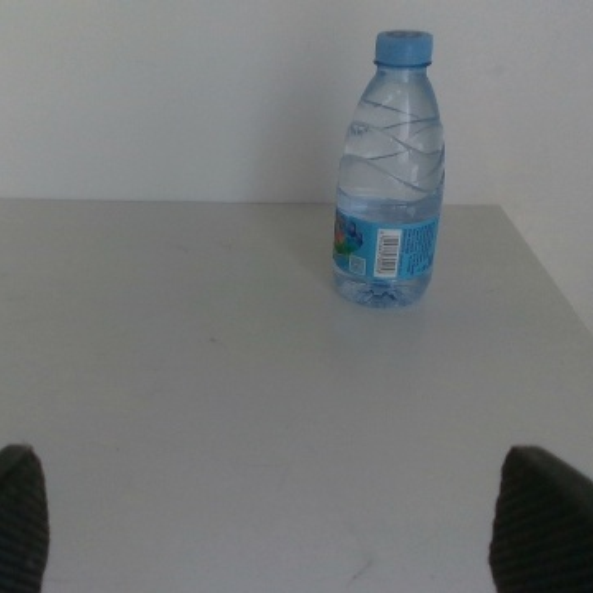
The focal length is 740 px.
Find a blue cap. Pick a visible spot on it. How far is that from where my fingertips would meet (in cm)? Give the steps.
Where the fingertips would meet: pixel (276, 494), depth ≈ 11.9 cm
Blue cap: pixel (402, 48), depth ≈ 41.5 cm
Ahead = object depth - fingertip depth = 41.5 - 11.9 = 29.6 cm
Right of the fingertips ≈ 8.6 cm
Down from the fingertips ≈ -16.9 cm
Total distance = sqrt(ahead^2 + right^2 + down^2) = sqrt(29.6^2 + 8.6^2 + (-16.9)^2) = 35.2 cm
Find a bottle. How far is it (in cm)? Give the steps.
Position in the image: (391, 167)
Opposite edges: (375, 307), (409, 32)
Size in the image = sqrt((409 - 375)^2 + (307 - 32)^2) = 277 px
Actual size ≈ 16.7 cm
Depth = focal length * actual size / size in the image = 740 * 16.7 / 277 = 44.6 cm
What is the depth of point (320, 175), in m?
0.638
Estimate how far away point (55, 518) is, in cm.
32.7
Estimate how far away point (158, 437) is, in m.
0.374
